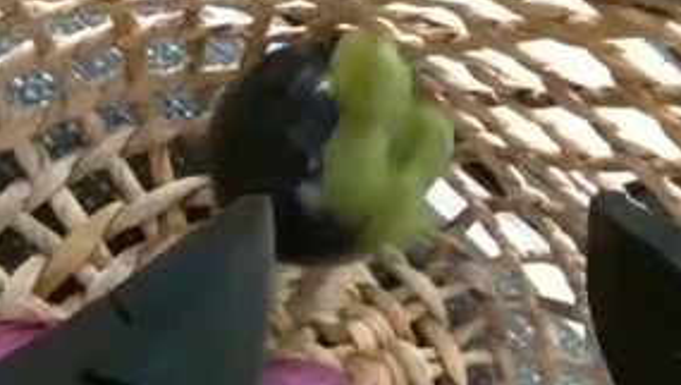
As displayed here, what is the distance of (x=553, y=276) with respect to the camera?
26.3 centimetres

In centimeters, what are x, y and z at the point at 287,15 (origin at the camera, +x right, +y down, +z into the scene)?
(-1.5, -5.1, 22.2)

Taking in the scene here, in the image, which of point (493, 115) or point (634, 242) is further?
point (493, 115)

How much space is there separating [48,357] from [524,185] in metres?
0.20

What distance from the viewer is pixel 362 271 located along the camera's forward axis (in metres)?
0.26

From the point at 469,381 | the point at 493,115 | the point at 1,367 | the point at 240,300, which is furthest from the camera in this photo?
the point at 469,381

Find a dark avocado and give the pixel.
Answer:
(326, 149)

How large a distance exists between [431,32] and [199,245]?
12.8 centimetres

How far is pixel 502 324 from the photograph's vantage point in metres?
0.27

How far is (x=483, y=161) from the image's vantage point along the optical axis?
25.1cm

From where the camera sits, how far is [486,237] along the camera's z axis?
0.27m

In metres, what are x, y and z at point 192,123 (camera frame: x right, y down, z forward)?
(-0.045, -0.022, 0.243)

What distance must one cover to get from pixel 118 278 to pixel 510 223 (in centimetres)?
12.5

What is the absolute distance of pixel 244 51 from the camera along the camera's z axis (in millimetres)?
238

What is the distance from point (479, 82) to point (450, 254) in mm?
75

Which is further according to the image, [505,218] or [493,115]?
[505,218]

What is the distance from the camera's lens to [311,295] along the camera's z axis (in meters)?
0.25

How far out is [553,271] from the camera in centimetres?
26.2
